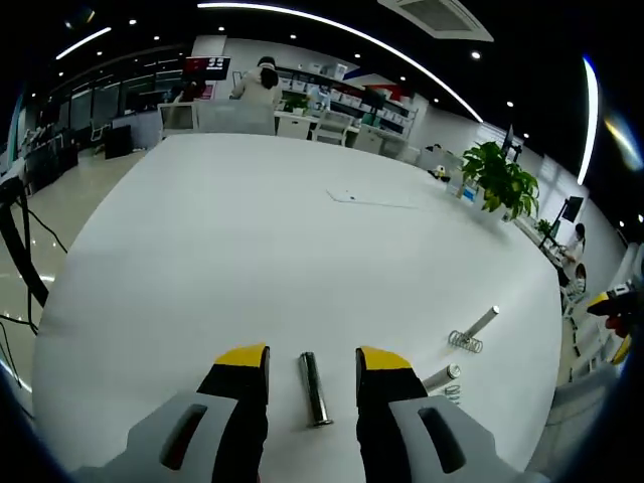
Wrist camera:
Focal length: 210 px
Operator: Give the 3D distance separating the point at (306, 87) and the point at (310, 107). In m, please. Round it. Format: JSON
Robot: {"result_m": 1.8}
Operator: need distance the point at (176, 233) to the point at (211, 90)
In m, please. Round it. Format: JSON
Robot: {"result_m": 3.2}
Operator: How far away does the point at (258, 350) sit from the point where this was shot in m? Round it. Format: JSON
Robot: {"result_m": 0.1}
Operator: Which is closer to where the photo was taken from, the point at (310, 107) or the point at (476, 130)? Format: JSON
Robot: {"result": "point at (310, 107)"}
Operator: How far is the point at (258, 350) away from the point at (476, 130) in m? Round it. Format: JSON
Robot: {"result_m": 7.2}
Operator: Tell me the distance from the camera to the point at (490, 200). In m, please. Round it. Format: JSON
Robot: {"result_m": 0.6}
